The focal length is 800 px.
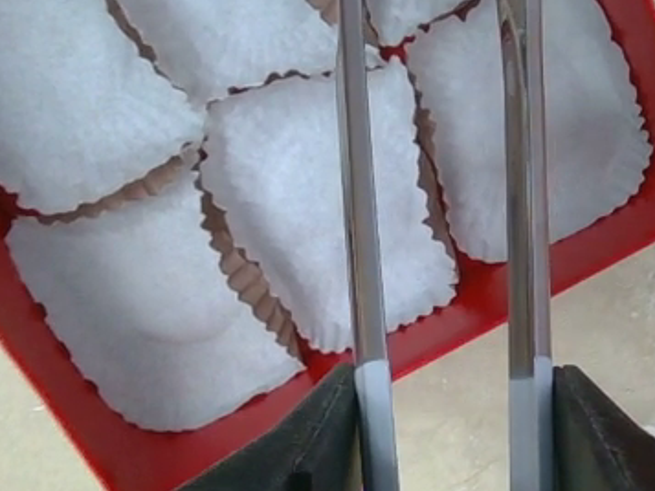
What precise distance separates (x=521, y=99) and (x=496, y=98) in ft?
0.38

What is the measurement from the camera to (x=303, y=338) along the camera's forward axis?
0.27m

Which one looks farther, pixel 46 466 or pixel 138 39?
pixel 46 466

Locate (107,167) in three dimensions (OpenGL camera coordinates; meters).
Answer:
(-0.065, 0.023, -0.260)

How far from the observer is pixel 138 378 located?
0.912 ft

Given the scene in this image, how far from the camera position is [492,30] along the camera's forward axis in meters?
0.25

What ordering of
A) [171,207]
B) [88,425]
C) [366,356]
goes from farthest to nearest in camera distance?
[171,207]
[88,425]
[366,356]

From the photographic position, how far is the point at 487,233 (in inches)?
10.51

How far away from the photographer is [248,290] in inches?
10.11

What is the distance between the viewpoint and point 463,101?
256mm

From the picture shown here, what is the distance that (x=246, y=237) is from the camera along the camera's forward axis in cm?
25.8

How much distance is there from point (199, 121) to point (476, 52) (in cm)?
8.9

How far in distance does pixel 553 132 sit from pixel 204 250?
121 mm

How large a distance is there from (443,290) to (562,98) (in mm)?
76

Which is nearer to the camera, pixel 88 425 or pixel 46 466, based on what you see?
pixel 88 425

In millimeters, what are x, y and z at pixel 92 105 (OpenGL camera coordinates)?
(-69, 42, -259)

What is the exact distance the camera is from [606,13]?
245 mm

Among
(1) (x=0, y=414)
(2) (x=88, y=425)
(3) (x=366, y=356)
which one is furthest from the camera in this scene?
(1) (x=0, y=414)

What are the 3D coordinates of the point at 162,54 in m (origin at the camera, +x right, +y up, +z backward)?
(-0.046, 0.055, -0.248)

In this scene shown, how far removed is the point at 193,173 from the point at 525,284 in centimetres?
15.0

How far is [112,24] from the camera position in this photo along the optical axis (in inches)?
9.92

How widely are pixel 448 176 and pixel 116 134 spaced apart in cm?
10.3

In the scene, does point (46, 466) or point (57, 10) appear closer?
point (57, 10)
